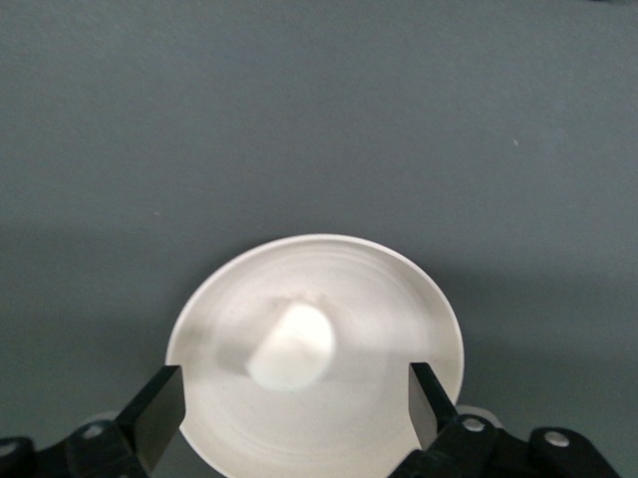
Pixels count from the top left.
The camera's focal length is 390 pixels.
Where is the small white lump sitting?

The small white lump is sitting in a shallow off-white dish.

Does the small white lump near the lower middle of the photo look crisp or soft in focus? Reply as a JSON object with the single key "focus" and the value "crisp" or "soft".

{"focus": "soft"}

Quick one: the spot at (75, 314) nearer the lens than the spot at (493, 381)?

Yes

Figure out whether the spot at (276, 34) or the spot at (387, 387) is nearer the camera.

The spot at (276, 34)

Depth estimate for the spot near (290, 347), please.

Around 28 centimeters

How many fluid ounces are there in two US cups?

There are 16 US fluid ounces in two US cups.

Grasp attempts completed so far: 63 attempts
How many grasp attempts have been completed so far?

63 attempts

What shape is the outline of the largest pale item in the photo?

Round, like a circle

